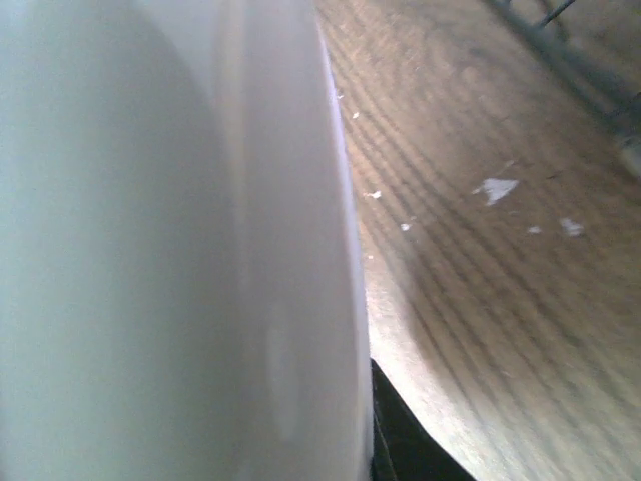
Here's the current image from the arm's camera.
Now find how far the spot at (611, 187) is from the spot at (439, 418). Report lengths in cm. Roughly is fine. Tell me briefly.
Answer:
Around 15 centimeters, point to point.
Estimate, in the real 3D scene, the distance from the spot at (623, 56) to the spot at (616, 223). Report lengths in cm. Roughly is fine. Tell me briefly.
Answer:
Close to 8 centimeters.
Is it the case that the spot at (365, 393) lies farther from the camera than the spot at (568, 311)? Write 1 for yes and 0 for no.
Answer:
0
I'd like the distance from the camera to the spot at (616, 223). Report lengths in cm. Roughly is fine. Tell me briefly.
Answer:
I'd say 18 centimeters.
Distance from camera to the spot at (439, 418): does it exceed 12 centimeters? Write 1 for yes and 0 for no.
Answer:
1
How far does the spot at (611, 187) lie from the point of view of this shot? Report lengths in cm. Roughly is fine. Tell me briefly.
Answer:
The spot at (611, 187) sits about 18 centimeters away.
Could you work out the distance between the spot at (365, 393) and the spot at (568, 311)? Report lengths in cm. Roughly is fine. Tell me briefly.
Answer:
Somewhere around 16 centimeters.
